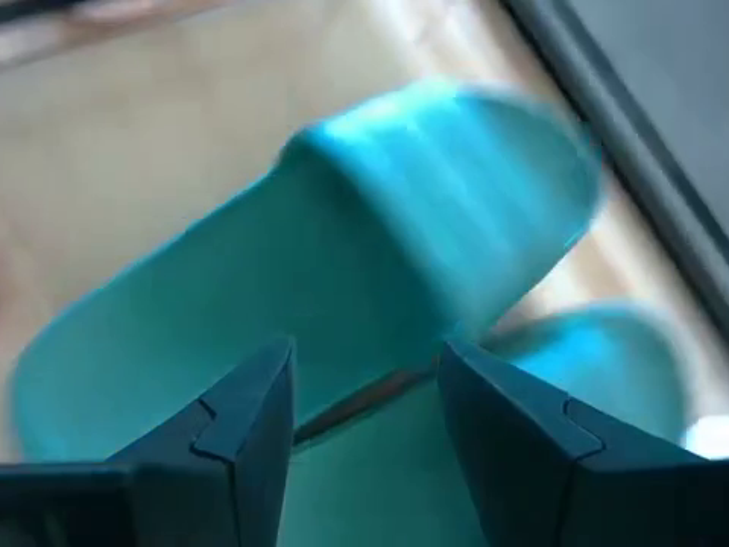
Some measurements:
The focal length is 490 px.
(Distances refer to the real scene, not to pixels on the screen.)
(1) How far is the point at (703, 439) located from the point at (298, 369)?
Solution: ~41.1 centimeters
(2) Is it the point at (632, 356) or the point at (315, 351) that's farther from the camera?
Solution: the point at (632, 356)
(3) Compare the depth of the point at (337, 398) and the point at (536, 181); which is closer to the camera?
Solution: the point at (337, 398)
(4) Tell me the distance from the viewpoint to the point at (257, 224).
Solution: ~19.4 centimeters
